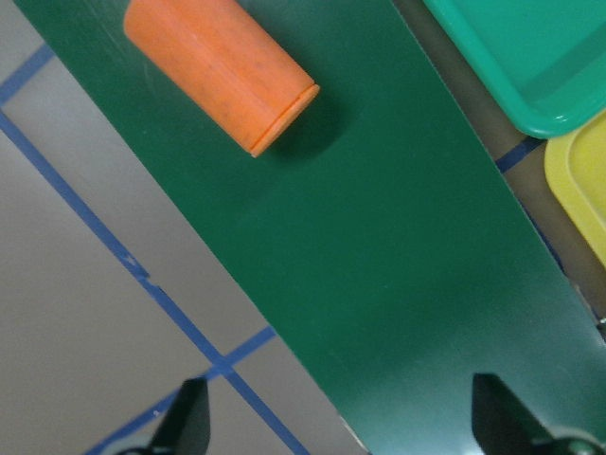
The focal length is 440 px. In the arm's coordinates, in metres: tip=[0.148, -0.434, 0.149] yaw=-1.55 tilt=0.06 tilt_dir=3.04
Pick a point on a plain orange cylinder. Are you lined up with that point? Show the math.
Plain orange cylinder: pixel (209, 46)
Going straight down, the gripper lands at: (327, 304)
Error right in the picture: about -0.048 m
Error up in the picture: about 0.128 m
Picture right, in the arm's axes = (cos(yaw), sin(yaw)) = (cos(-1.55), sin(-1.55)) = (0.021, -1.000)
Picture up, in the arm's axes = (-sin(yaw), cos(yaw)) = (1.000, 0.021)
Move = error right * picture right + error up * picture up = -0.048 * (0.021, -1.000) + 0.128 * (1.000, 0.021) = (0.127, 0.051) m
New position = tip + move = (0.148, -0.434) + (0.127, 0.051) = (0.275, -0.383) m
Distance to move = sqrt(0.127^2 + 0.051^2) = 0.137 m
Lined up (within 0.02 m)? 0.137 >= 0.02, so no
